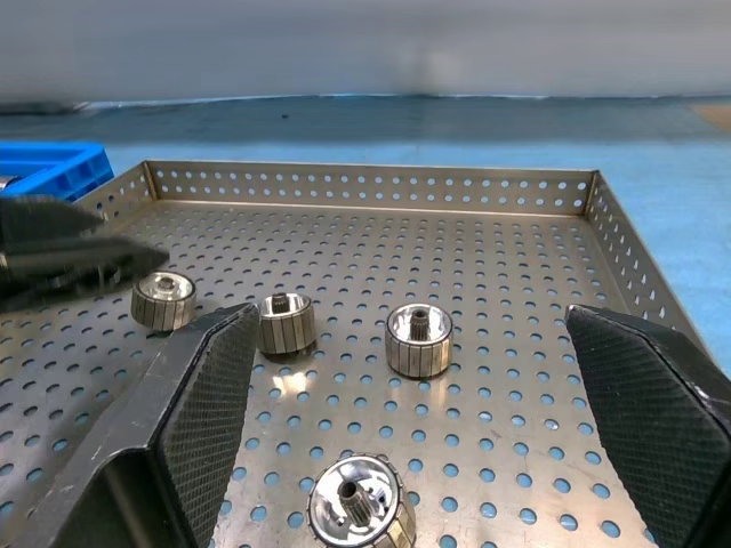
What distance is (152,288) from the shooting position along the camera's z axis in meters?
0.264

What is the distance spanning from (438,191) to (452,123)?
0.246m

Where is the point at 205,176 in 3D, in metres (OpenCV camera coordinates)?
(-0.142, -0.094, 0.418)

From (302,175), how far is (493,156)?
0.716 ft

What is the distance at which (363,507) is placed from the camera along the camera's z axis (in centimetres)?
13.9

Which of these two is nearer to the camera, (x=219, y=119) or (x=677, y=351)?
(x=677, y=351)

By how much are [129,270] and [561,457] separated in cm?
21.8

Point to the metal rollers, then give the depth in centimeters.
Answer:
(418, 340), 22.6 centimeters

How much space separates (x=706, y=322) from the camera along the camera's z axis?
0.250 m

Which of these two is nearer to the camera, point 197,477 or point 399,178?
point 197,477

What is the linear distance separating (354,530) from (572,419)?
0.118m

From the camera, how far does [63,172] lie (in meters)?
0.352

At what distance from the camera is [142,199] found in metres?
0.421

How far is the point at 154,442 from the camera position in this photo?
0.186ft

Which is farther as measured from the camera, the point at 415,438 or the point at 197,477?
the point at 415,438

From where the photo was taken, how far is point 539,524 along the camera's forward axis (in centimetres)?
16.5

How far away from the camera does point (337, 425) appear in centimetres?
21.1

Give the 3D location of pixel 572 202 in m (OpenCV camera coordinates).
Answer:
(0.172, -0.060, 0.361)
